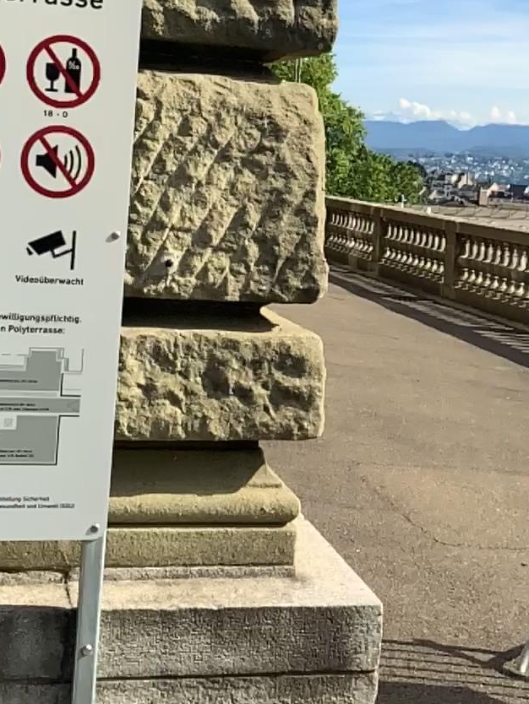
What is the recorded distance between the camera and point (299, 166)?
2.78 metres

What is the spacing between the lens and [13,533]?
2438mm

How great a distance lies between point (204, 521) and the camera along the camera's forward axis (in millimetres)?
2767

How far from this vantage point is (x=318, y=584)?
273 cm

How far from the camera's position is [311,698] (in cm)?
270

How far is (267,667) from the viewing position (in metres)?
2.66
